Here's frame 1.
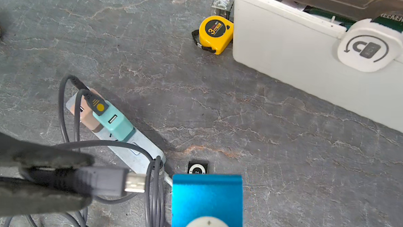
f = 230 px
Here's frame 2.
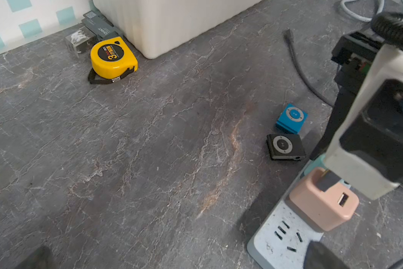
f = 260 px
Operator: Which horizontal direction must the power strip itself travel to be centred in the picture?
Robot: left
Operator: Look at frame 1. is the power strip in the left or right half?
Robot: left
